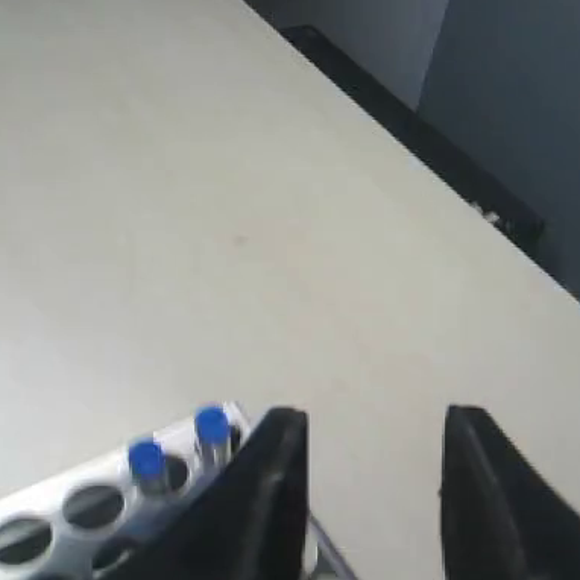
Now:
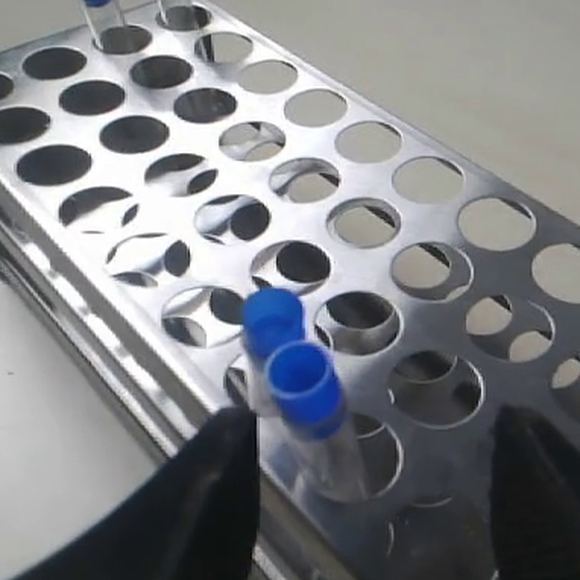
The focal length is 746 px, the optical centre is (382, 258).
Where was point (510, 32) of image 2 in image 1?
[519, 360]
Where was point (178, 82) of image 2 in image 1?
hidden
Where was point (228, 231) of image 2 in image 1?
out of view
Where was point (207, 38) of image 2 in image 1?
hidden
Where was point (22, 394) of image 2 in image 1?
out of view
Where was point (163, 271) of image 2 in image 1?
out of view
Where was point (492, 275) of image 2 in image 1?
out of view
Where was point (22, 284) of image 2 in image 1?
out of view
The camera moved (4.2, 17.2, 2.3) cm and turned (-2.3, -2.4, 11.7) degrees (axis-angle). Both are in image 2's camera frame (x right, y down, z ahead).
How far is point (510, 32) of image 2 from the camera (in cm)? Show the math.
Same point in image 1: (519, 360)
Lens distortion: small
Without the rotation = (519, 360) rotated by (2.3, 2.4, -11.7) degrees = (566, 297)
Disparity in y = 297 − 32 = 265 px
Pixels from centre = 297 − 258 = 39 px
Depth = (focal length × move down − pixels from centre × move ahead) ÷ disparity = (746 × 17.2 − 39 × 2.3) ÷ 265 = (12831.2 − 89.7) ÷ 265 = 12741.5 ÷ 265 = 48.1 cm
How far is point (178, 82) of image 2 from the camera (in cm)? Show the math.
Same point in image 1: hidden, so can't triangulate
Depth ≈ 26.9 cm
